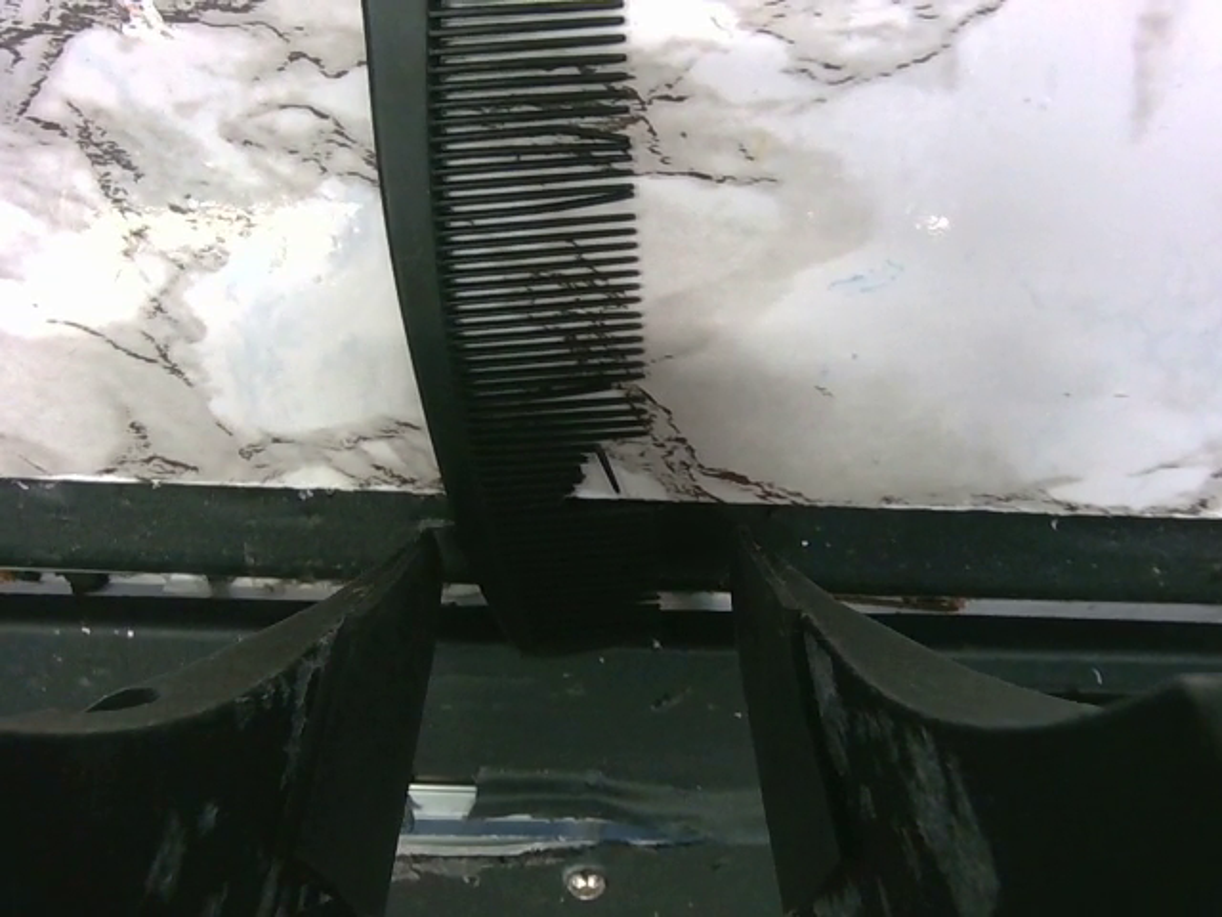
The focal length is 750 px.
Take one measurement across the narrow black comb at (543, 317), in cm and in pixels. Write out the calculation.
Actual span ≈ 3.6 cm
Edges: (407, 328), (639, 310)
Span in the image = √((639 − 407)² + (328 − 310)²) = 233 px
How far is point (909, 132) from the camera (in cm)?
10.2
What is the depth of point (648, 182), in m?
0.106
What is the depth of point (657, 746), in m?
0.168
